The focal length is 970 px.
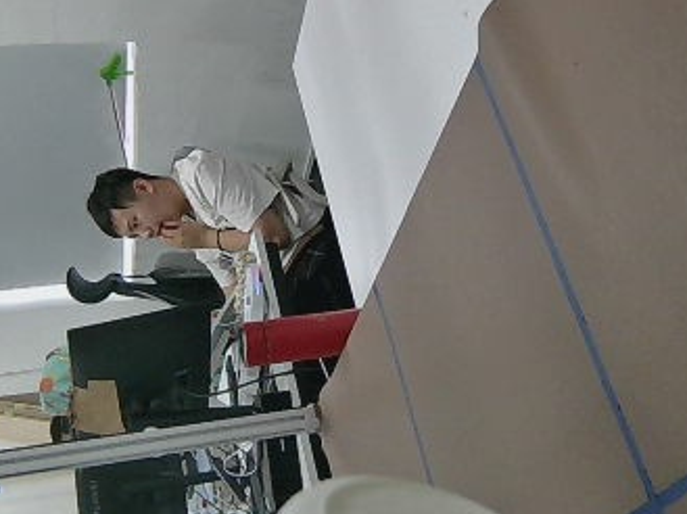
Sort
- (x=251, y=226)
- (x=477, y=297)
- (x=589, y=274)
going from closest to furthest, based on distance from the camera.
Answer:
(x=589, y=274)
(x=477, y=297)
(x=251, y=226)

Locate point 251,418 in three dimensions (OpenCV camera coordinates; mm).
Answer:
(-136, 240, 1440)

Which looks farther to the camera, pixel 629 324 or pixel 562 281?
pixel 562 281

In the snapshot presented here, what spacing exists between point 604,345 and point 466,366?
253 mm

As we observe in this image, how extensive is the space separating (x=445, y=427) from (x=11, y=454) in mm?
680

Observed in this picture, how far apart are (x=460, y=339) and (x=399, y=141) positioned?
45.9 centimetres

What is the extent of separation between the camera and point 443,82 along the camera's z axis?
116.7 centimetres

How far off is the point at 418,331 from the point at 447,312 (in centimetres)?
8.9

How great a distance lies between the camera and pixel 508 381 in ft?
2.777

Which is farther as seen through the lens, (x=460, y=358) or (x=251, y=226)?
(x=251, y=226)

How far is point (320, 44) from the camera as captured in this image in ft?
5.400

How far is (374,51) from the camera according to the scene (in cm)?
139.4

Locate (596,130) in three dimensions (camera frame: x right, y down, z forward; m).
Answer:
(0.175, -0.088, 0.666)

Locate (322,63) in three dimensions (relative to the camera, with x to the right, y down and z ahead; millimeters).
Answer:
(-36, -331, 1643)

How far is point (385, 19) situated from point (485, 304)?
0.598 meters

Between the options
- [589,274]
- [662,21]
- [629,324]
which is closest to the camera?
[662,21]

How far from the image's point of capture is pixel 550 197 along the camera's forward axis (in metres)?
0.737

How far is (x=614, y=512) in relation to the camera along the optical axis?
2.302ft

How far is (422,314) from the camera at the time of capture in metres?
1.031

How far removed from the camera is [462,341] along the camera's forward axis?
933mm

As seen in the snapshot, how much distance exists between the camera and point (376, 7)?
1.366m

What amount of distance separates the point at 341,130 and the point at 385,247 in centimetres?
25.1

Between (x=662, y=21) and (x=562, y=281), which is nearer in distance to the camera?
(x=662, y=21)
